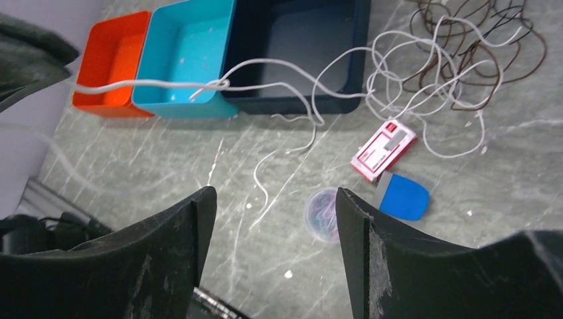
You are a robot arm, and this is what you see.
the depth at point (430,226), in metres? Tell me briefly. -> Maybe 0.305 metres.
What's the distance to point (463,305) from the camera position, in metres? Tell me briefly. -> Roughly 0.049 metres.
Point (493,122) or the navy bin at (312,40), farther from camera? Answer in a sentence. -> The navy bin at (312,40) sits farther back.
Would you say point (287,272) or point (398,244) is farther from the camera? Answer in a sentence. -> That's point (287,272).
Depth reading at the red-and-white tag at (385,149), in metres? Tell me briefly. -> 0.326 metres from the camera.
Next, the distance between the navy bin at (312,40) and the red-and-white tag at (385,149). [metres] Tell me briefly. -> Around 0.198 metres.
How far is point (445,64) from where the picture was taken, in metres? Tell me briefly. -> Roughly 0.331 metres.
How long would a straight line from point (398,244) to point (493,122) be, in metres? Tell me briefly. -> Just about 0.300 metres.
